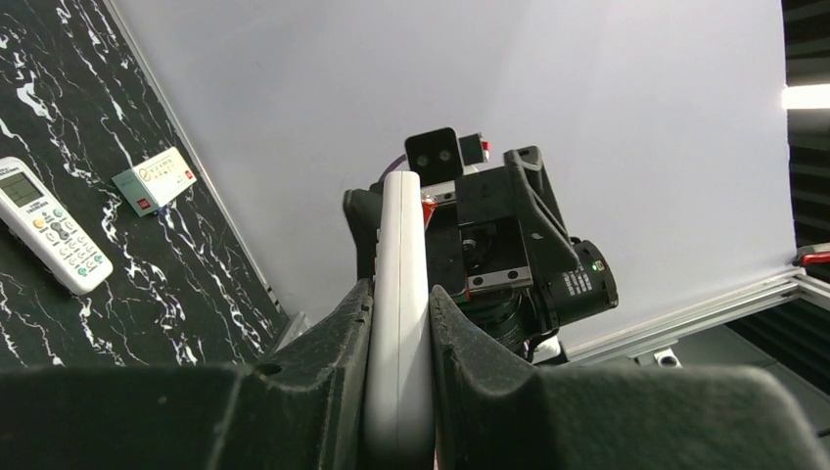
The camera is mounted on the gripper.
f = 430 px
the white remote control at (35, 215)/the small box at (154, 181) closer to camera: The white remote control
